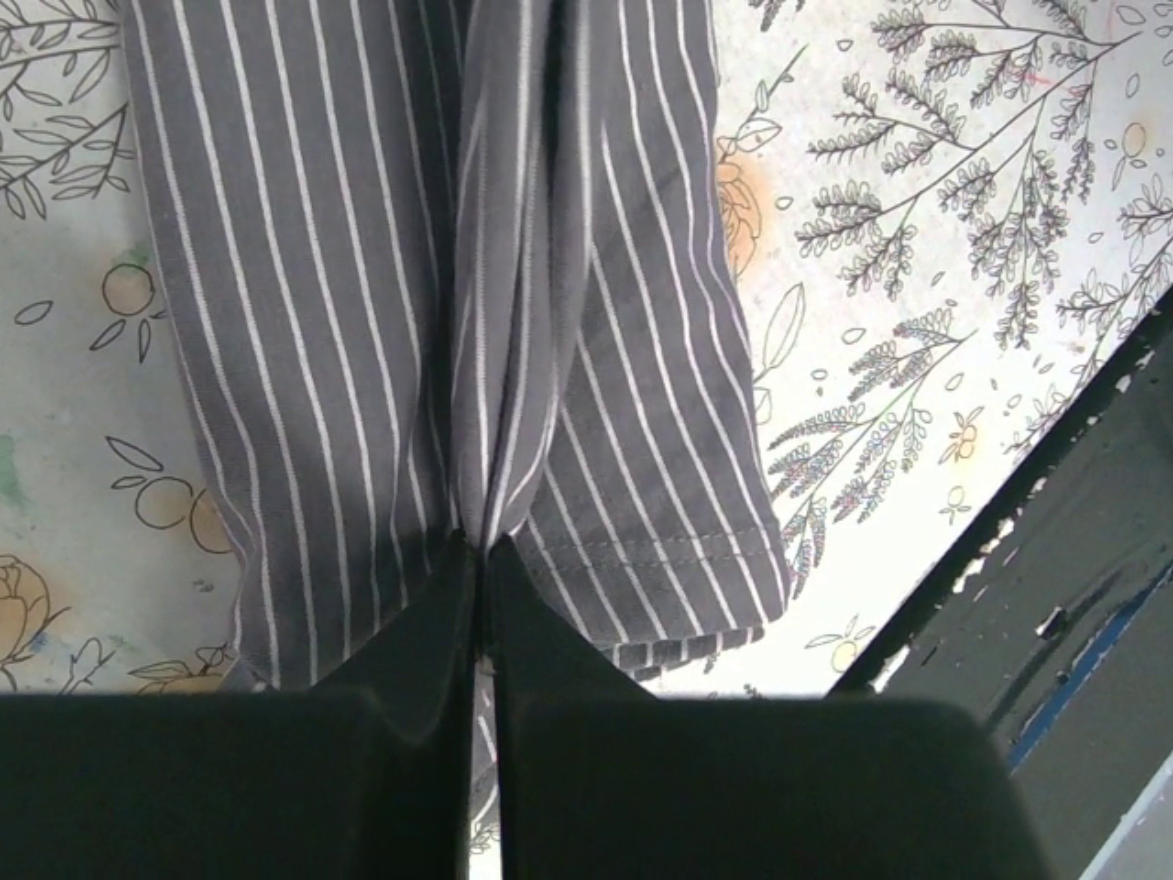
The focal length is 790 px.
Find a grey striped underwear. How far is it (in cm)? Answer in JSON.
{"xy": [433, 175], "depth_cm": 14.2}
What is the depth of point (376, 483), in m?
0.14
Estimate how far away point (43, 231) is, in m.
0.12
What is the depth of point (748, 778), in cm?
3.2
